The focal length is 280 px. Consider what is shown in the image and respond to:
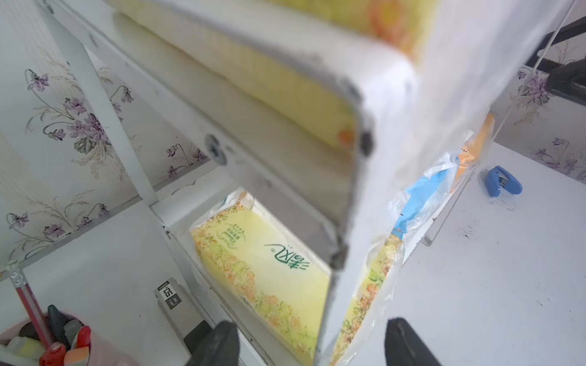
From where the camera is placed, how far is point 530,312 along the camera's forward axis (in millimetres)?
359

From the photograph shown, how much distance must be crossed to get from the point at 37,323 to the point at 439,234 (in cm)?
47.9

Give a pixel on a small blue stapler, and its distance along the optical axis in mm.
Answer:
[501,181], 498 mm

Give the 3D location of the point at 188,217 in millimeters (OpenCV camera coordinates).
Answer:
(-92, 28, 261)

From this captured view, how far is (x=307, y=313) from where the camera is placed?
168 mm

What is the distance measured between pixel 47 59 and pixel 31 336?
0.933 ft

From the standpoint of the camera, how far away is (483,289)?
38.0 centimetres

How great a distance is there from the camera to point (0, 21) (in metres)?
0.311

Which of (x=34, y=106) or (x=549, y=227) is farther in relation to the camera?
(x=549, y=227)

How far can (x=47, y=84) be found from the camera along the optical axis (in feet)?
1.194

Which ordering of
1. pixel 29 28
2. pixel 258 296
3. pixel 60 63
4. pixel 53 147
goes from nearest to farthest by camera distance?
pixel 258 296, pixel 29 28, pixel 60 63, pixel 53 147

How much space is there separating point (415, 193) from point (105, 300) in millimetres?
397

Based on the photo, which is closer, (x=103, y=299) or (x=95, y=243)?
(x=103, y=299)

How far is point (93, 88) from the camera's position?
19.1 cm

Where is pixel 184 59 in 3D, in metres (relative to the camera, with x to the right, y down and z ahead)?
(-0.030, -0.032, 0.080)

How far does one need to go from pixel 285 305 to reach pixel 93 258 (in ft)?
1.225

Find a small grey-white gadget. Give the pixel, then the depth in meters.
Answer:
(178, 307), 0.330 meters

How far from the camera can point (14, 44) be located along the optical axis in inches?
12.89

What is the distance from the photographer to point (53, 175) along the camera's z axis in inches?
16.40
